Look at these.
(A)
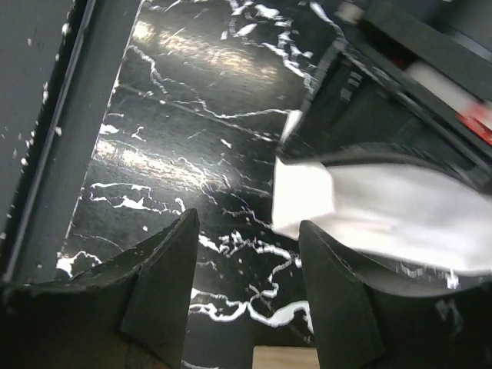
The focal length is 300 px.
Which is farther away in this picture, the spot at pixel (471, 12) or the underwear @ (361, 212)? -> underwear @ (361, 212)
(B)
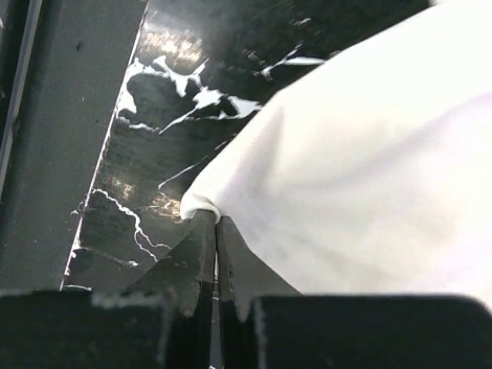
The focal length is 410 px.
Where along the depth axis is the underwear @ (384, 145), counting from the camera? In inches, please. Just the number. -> 5.8
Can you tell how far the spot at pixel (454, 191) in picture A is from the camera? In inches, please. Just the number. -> 8.4
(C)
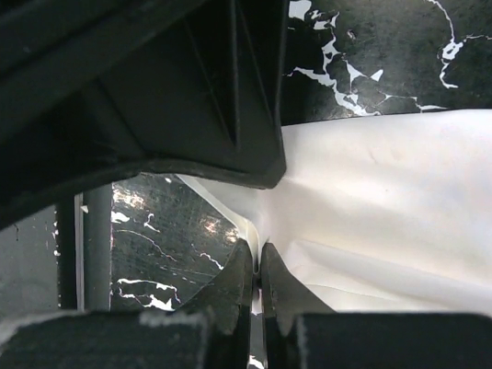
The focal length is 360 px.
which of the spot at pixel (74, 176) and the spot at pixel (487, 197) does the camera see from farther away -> spot at pixel (487, 197)
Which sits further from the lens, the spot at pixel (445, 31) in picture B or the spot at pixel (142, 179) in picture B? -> spot at pixel (142, 179) in picture B
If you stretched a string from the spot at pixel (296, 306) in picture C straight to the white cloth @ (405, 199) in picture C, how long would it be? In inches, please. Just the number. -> 3.2
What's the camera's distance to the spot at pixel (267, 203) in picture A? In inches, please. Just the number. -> 8.8
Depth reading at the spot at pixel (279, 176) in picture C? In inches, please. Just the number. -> 5.7
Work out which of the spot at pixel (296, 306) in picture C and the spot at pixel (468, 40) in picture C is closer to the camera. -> spot at pixel (296, 306) in picture C
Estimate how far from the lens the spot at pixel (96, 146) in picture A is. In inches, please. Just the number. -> 8.6
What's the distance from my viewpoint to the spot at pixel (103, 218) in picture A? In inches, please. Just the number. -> 8.7
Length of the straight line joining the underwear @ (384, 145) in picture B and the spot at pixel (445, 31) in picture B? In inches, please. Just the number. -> 1.6
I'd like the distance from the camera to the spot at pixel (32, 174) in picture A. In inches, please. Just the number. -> 8.7
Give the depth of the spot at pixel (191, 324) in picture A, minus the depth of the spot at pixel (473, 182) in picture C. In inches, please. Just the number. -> 3.9
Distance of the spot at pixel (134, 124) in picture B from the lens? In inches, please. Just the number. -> 5.9
